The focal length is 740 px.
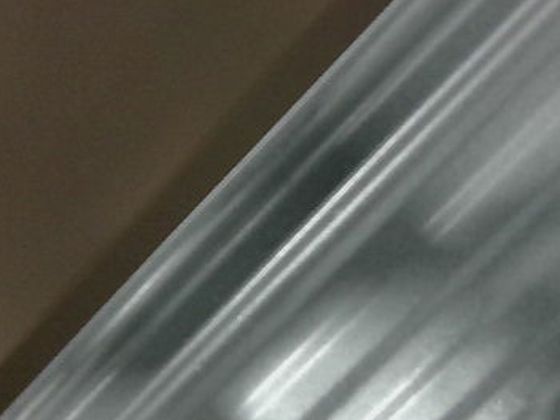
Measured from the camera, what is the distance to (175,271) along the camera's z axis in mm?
145

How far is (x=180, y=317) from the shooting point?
0.482ft

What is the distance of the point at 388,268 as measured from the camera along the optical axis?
0.14 m

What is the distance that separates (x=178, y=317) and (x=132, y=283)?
1.1 centimetres

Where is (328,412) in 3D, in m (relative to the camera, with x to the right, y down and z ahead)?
(0.010, 0.040, 0.145)

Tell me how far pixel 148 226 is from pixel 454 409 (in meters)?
0.07

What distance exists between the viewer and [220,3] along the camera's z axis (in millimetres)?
142

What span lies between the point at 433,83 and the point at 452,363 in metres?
0.05

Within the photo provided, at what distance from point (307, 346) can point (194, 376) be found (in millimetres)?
23

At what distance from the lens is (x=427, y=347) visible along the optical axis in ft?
0.47

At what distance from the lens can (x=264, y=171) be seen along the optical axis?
0.14 meters

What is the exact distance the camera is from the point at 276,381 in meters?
0.15

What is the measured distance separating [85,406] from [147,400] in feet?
0.04

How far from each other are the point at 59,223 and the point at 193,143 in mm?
31

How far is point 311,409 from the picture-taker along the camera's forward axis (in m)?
0.15

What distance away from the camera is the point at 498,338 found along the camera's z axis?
0.459ft

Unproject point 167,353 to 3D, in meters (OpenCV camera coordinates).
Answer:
(-0.022, 0.029, 0.148)

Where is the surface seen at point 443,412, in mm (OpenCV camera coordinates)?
(32, 40, 143)
